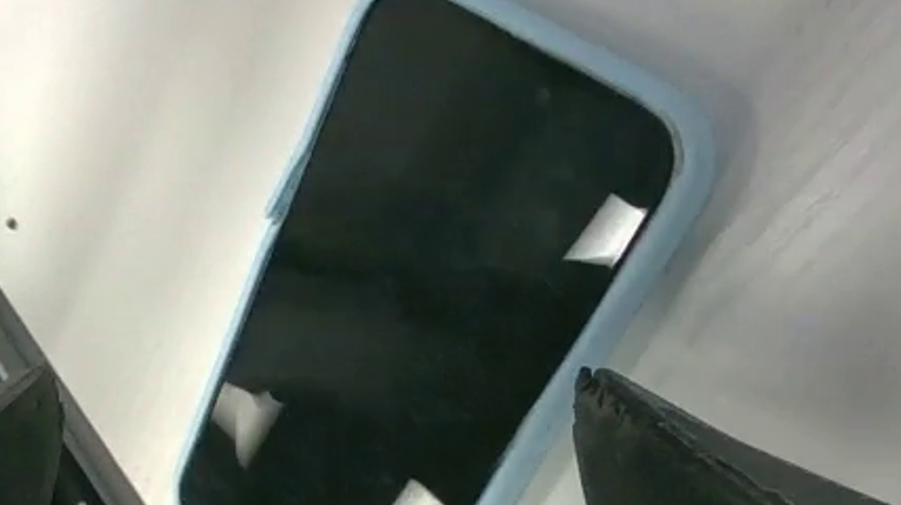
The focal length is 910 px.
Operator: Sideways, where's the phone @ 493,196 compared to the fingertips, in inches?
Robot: 1.3 right
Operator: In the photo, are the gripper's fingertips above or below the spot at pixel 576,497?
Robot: above
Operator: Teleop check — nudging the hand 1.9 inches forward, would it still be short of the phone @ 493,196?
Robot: no
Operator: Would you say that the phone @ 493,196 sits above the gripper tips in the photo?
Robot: yes
